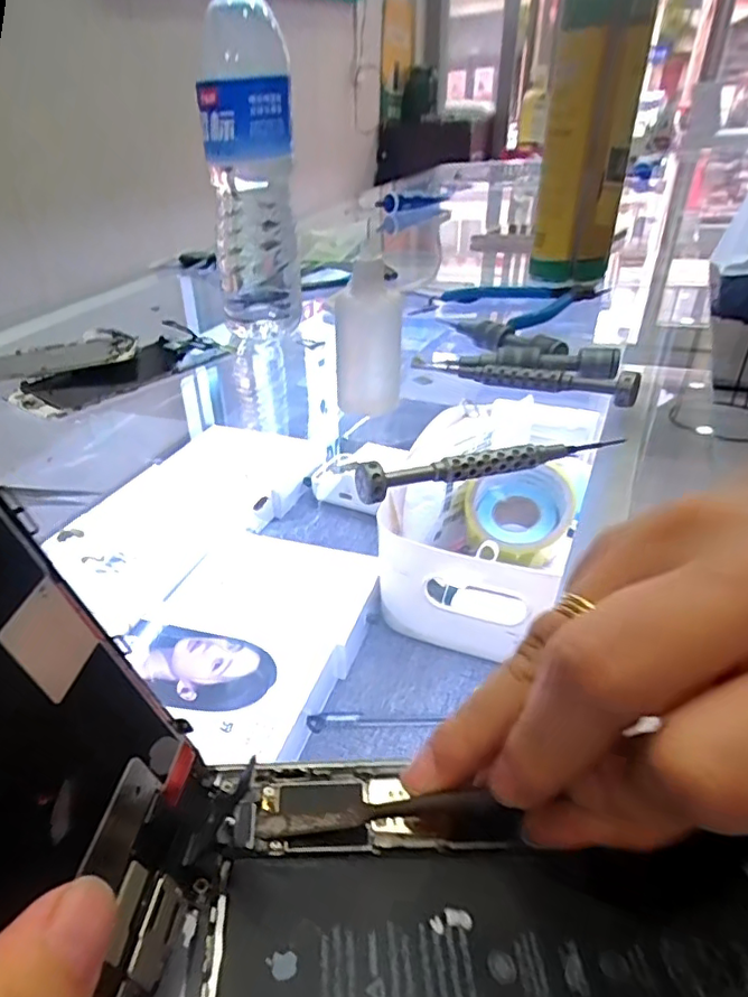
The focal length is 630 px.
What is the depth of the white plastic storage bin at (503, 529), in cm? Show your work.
Opposite edges: (530, 397), (465, 655)
True size ≈ 26.3 cm
Size in pixels = √((530 - 465)² + (655 - 397)²) = 266 px
Depth = focal length · true size / size in pixels = 630 · 26.3 / 266 = 62.3 cm
